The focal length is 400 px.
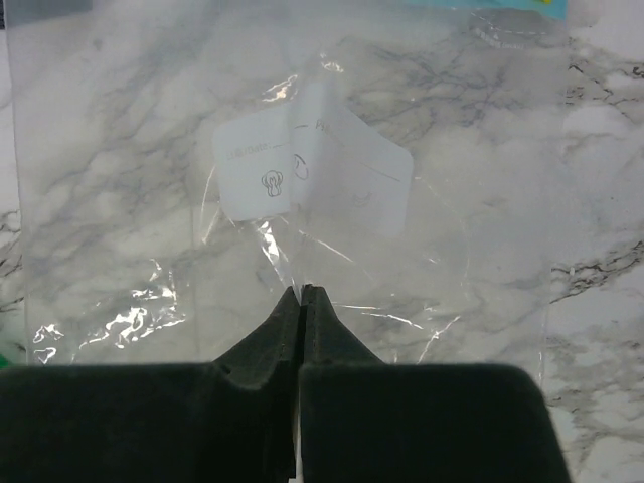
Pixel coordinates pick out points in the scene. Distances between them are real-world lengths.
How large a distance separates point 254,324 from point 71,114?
0.179 metres

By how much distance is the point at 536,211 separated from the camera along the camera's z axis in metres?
0.227

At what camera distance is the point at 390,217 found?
0.769 ft

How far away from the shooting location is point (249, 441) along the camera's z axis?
0.053 m

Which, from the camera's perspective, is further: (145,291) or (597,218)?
(145,291)

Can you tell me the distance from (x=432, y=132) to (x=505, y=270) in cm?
9.2

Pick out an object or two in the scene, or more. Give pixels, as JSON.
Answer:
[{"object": "clear zip-top bag", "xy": [332, 151]}]

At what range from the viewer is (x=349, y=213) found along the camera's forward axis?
0.233 metres

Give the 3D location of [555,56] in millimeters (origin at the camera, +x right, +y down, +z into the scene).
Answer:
(129, -105, 218)

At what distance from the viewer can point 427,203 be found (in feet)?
0.765

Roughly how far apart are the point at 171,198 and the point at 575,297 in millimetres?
253

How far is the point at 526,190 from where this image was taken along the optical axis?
0.227m

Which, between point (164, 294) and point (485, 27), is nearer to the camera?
point (485, 27)

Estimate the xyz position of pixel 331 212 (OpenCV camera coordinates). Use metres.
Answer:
(0.004, -0.019, 0.233)

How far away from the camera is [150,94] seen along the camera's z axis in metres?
0.244

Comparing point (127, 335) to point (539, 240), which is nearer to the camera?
point (539, 240)

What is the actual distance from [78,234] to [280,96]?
0.528 feet

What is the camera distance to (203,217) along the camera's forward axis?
0.249 m
